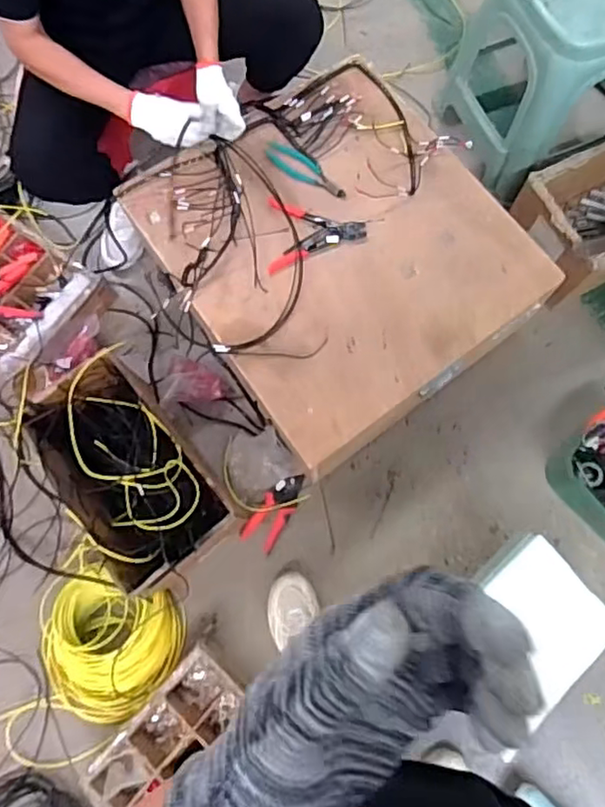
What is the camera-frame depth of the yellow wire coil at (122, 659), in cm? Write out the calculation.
Edges: (104, 579), (104, 725)
Actual size across the view ≈ 27.1 cm
Size in pixels = 725 - 579 = 146 px
Focal length ≈ 620 px
Depth = focal length * actual size / size in pixels = 620 * 27.1 / 146 = 115.1 cm
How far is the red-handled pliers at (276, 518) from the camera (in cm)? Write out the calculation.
Edges: (304, 480), (264, 542)
Actual size across the view ≈ 15.2 cm
Size in pixels = sqrt((304 - 264)^2 + (542 - 480)^2) = 74 px
Depth = focal length * actual size / size in pixels = 620 * 15.2 / 74 = 127.4 cm
